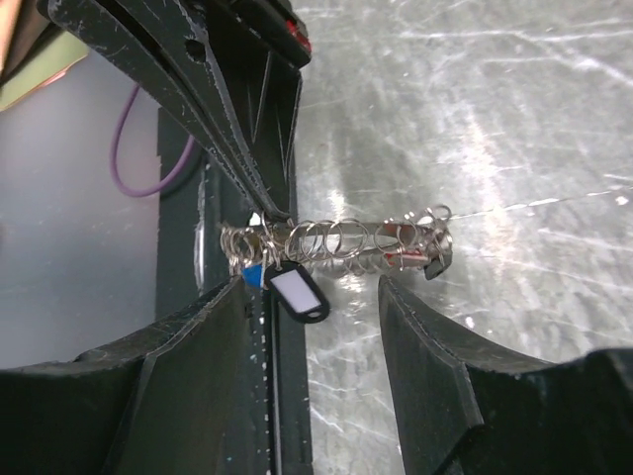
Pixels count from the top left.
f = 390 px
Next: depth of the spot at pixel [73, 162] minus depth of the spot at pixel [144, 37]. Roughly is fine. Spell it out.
Thirteen inches
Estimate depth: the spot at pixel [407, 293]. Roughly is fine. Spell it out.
Five inches
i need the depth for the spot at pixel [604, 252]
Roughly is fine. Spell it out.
Eleven inches
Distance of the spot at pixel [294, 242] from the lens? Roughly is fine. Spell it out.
Seven inches
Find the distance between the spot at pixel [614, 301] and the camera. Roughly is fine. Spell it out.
Eleven inches
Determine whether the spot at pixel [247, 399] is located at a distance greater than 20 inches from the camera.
Nope
